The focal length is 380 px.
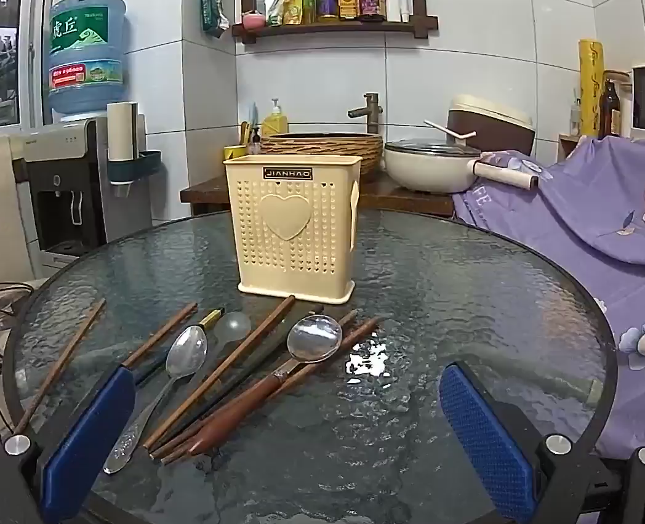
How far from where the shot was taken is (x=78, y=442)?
0.226 ft

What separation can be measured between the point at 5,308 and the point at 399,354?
2.392 feet

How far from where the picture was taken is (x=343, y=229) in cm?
39.2

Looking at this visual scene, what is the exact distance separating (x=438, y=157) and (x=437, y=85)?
1.707 feet

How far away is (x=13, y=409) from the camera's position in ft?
0.714

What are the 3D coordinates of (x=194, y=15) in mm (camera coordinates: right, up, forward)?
(-402, 816, 1008)

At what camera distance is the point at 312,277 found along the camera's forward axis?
0.420m

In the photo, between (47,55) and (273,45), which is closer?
(47,55)

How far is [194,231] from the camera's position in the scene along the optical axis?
68.8 centimetres

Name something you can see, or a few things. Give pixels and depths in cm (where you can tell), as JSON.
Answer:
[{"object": "metal spoon", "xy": [176, 372], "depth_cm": 29.1}, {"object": "clear plastic spoon", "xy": [235, 326]}, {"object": "cream perforated utensil holder", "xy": [293, 231], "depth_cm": 40.3}, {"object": "round glass table", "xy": [471, 301]}, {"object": "wooden-handled ladle", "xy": [314, 341], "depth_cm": 31.3}, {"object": "basin counter", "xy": [323, 153]}]

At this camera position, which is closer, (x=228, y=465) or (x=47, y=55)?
(x=228, y=465)

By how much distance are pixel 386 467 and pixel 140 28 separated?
133.9cm

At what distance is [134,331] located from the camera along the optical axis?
0.357 metres

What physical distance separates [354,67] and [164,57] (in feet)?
2.256

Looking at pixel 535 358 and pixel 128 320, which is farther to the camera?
pixel 128 320

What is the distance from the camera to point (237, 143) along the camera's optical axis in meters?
1.455

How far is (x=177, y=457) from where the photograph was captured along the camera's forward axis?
213 mm

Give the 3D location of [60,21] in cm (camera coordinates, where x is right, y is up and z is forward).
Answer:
(-75.8, 72.2, 75.2)
